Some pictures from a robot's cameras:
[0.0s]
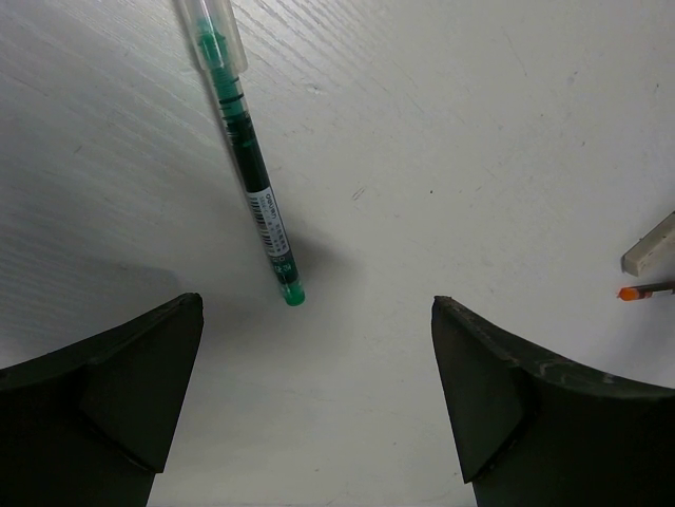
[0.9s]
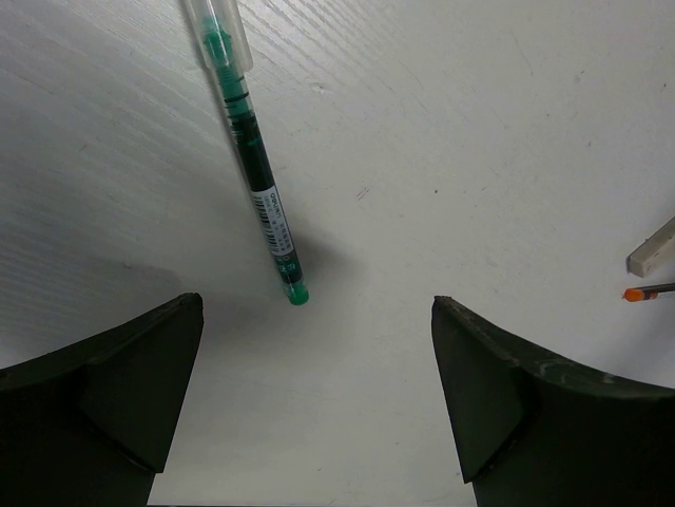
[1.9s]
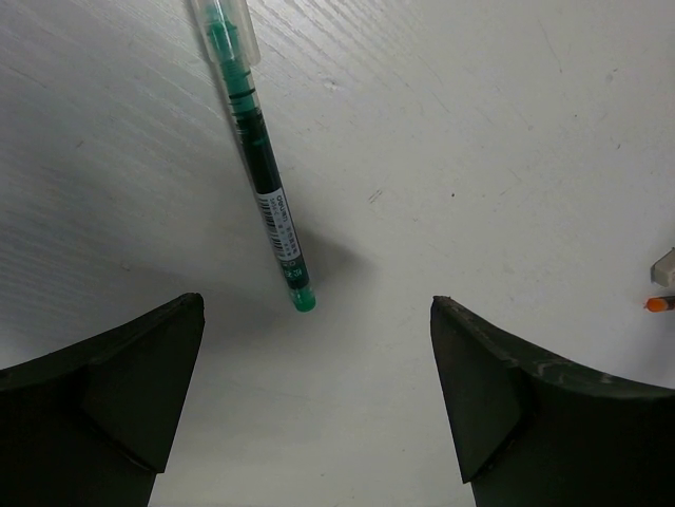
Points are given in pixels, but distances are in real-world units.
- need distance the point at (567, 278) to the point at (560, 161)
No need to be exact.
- roughly 0.09 m
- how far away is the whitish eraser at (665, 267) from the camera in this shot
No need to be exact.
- roughly 0.28 m
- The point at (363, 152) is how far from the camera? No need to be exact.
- roughly 0.16 m
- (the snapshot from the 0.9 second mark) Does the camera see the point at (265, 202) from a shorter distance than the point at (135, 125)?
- no
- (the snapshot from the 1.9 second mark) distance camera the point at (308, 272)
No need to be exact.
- roughly 0.18 m
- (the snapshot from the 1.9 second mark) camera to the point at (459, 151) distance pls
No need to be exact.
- roughly 0.17 m
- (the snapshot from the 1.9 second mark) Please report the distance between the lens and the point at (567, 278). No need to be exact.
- roughly 0.25 m
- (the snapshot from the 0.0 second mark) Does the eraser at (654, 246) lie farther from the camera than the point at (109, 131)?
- yes
